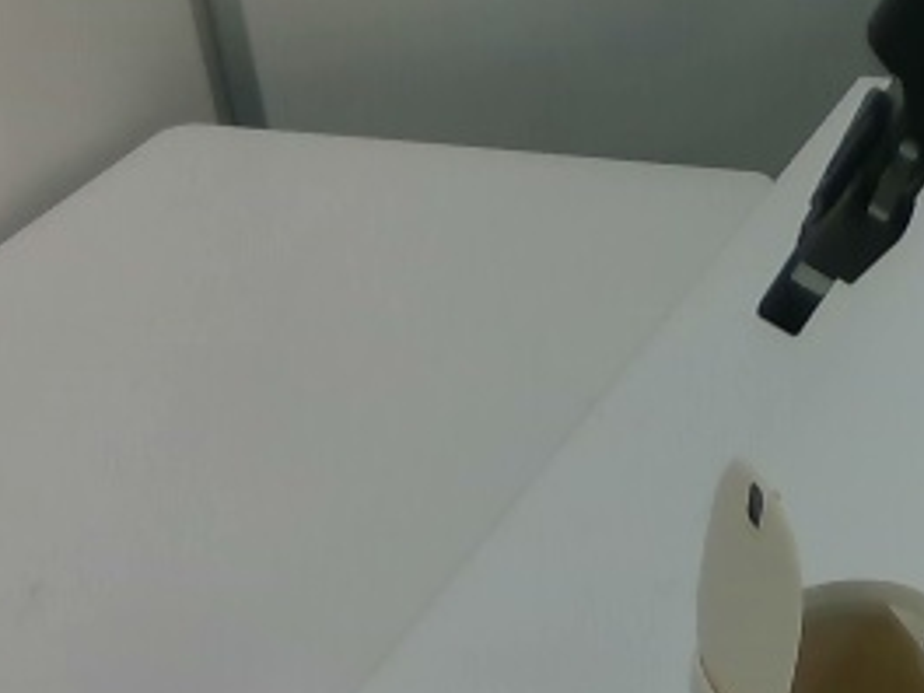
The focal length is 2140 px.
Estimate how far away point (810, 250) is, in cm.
87.9
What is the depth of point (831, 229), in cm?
85.7
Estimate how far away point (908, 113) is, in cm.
83.9
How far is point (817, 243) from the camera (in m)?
0.871
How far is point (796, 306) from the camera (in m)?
0.917
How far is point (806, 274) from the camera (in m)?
0.910
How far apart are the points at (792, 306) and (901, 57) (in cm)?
12.6
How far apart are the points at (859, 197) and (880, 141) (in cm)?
2.8
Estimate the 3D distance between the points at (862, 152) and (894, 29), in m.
0.055
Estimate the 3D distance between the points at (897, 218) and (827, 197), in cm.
5.4
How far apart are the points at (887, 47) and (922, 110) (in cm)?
2.8
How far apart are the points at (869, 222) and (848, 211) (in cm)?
0.9
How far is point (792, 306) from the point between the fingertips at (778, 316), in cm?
1.8
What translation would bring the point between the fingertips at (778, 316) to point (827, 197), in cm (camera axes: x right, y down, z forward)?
1.9, -4.1, -5.2
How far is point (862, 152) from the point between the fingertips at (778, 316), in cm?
9.3
